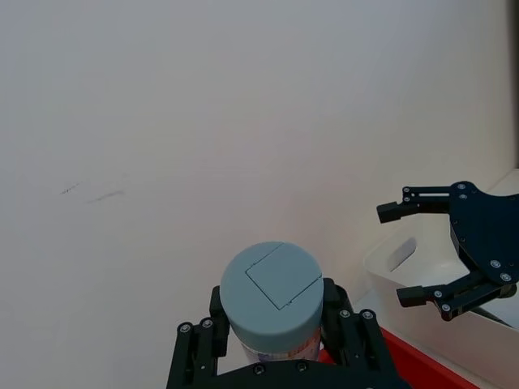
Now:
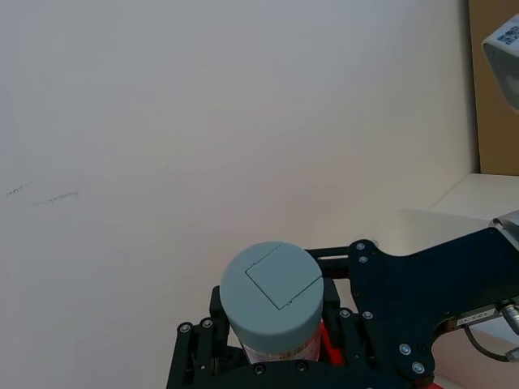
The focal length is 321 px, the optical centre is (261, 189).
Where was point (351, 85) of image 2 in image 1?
[389, 80]
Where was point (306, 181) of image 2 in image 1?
[342, 179]
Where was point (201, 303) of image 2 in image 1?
hidden
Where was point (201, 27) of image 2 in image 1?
[240, 26]
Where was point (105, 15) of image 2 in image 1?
[149, 19]
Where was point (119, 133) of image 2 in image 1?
[162, 133]
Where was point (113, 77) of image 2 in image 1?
[156, 79]
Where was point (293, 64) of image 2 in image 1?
[330, 60]
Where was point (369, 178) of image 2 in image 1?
[406, 175]
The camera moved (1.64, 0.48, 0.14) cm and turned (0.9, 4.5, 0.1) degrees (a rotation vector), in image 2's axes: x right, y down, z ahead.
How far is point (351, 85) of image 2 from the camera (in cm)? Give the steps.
Match in image 1: (389, 80)
Lens distortion: small
Without the rotation = (389, 80) rotated by (-0.9, -4.5, -0.1) degrees = (360, 88)
Parallax in x = 360 − 351 = 9 px, too small to triangulate
Depth by eye ≈ 55.6 cm
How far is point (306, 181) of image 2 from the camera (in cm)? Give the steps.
Match in image 1: (342, 179)
Lens distortion: small
Without the rotation = (342, 179) rotated by (-0.9, -4.5, -0.1) degrees = (316, 184)
Parallax in x = 316 − 306 = 10 px
Pixels from centre = 316 − 261 = 55 px
Depth = (focal length × move right − pixels from centre × move ahead) ÷ parallax = (321 × 1.64 − 55 × 0.14) ÷ 10 = (526.44 − 7.7) ÷ 10 = 518.74 ÷ 10 = 51.9 cm
